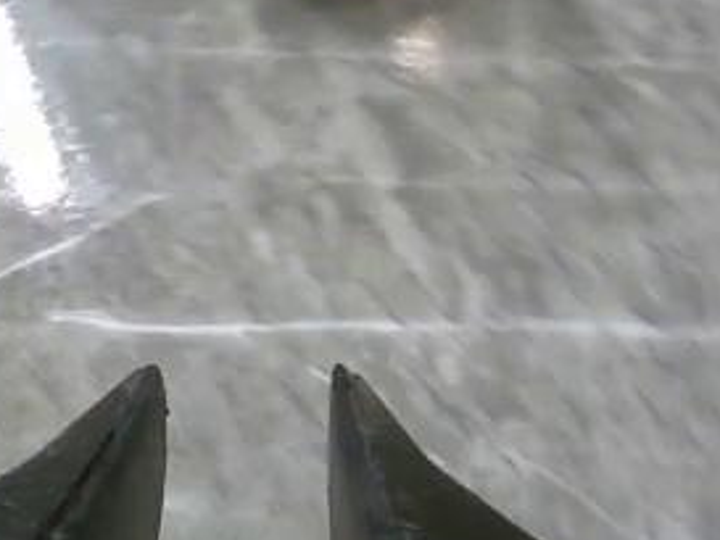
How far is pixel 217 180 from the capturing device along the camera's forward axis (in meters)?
0.292

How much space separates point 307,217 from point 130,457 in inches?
7.21

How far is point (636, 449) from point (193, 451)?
0.125 m

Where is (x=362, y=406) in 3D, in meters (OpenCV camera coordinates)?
(0.000, 0.017, 0.128)

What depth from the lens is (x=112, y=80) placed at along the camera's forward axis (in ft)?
0.954

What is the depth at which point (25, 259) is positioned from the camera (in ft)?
0.957

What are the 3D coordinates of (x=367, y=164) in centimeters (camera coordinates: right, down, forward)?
(0.2, -3.0, 29.3)

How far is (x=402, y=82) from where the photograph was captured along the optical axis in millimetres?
292

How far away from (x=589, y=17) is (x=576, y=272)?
0.071m

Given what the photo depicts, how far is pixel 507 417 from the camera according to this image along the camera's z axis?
295 millimetres

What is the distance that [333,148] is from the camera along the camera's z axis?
0.292 m

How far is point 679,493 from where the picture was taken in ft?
0.974

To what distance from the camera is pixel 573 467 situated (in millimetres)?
296

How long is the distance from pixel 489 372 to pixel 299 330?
55mm

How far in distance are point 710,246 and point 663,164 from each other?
26mm

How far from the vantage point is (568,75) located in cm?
29.3

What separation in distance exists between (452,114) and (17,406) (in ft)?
0.491

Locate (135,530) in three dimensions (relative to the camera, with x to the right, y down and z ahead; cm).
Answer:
(-2.6, 3.1, 12.0)
